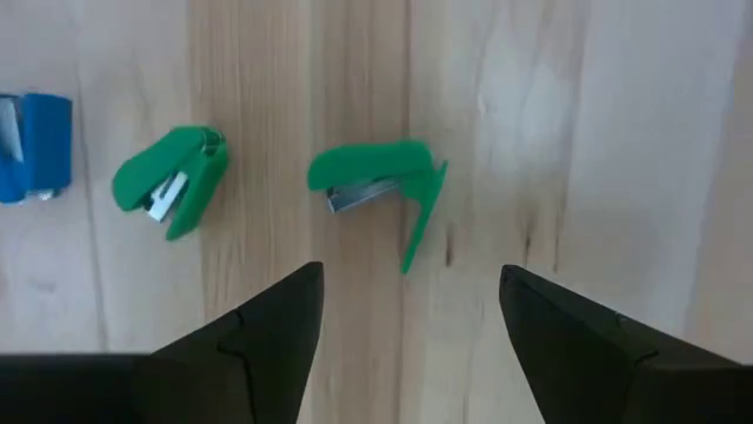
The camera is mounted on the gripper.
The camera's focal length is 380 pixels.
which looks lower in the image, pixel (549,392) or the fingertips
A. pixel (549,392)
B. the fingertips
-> A
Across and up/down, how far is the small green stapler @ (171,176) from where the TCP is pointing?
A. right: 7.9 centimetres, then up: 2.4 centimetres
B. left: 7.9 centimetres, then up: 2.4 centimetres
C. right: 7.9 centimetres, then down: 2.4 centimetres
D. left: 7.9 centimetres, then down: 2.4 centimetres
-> B
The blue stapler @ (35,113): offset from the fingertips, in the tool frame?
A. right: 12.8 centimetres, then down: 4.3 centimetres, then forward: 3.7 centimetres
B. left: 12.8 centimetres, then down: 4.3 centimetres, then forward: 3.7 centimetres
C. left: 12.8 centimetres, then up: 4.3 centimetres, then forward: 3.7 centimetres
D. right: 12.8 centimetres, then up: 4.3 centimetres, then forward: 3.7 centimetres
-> C
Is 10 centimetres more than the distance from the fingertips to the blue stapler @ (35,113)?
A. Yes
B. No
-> B
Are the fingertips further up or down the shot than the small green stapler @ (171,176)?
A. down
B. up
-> A
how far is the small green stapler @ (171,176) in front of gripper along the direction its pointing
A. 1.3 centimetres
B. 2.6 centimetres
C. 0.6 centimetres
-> B
